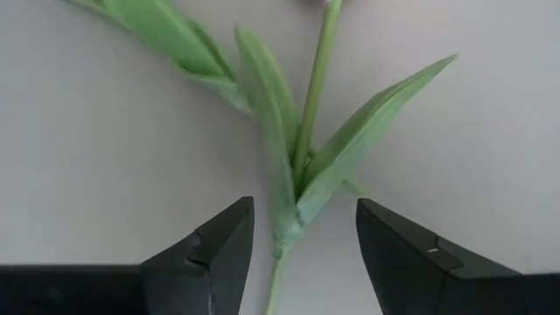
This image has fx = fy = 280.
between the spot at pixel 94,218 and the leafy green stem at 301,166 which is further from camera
spot at pixel 94,218

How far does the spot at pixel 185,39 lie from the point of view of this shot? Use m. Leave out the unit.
0.097

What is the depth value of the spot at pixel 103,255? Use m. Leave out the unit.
0.146

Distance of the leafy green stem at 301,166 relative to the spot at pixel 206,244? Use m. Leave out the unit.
0.054

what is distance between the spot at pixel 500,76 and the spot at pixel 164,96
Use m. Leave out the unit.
0.131

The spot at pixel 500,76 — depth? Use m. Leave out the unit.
0.105

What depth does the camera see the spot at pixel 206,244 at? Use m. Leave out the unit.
0.067

